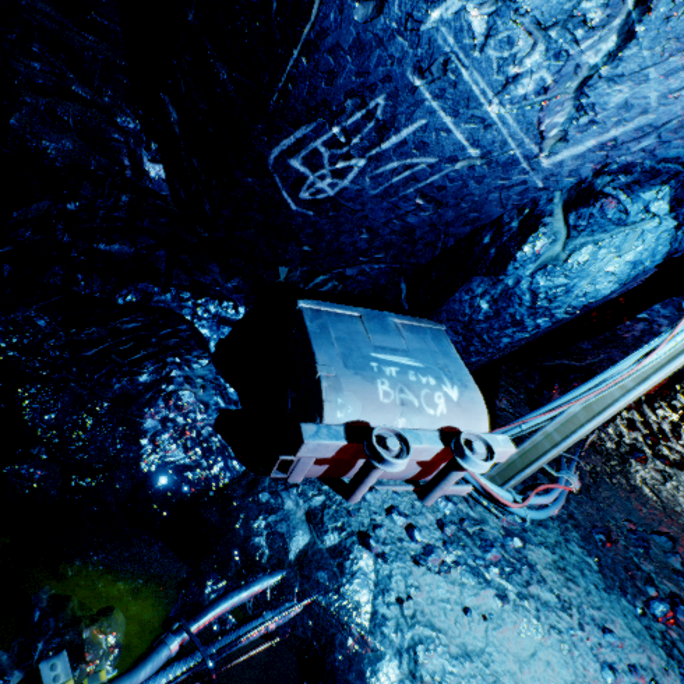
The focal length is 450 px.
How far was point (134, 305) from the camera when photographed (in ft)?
9.72

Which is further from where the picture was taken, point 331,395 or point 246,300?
point 246,300

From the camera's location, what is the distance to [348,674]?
83.3 inches

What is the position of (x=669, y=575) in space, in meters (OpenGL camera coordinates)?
(2.85, -2.06, -4.06)

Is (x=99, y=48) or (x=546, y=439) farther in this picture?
(x=546, y=439)

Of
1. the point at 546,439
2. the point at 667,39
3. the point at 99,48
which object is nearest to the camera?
the point at 667,39

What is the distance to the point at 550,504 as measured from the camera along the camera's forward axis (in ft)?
13.0

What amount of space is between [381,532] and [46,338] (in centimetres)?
239

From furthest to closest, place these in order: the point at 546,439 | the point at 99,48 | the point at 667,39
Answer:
the point at 546,439 > the point at 99,48 > the point at 667,39

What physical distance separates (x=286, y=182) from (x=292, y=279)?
1073mm

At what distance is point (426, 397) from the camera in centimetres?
311

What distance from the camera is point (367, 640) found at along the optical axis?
228cm

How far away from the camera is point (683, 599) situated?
3788 millimetres

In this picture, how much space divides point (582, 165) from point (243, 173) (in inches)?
82.7

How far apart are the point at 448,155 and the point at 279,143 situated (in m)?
1.02

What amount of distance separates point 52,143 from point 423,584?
3832mm

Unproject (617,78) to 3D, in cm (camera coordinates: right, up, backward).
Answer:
(133, 128, -240)

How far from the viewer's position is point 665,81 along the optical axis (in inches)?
95.3

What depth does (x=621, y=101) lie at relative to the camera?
2.51m

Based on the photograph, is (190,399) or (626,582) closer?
(190,399)

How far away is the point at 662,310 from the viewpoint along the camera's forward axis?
3778 millimetres

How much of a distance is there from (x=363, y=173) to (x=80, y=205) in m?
1.97

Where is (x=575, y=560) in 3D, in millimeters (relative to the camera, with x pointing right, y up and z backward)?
(1819, -1728, -3587)
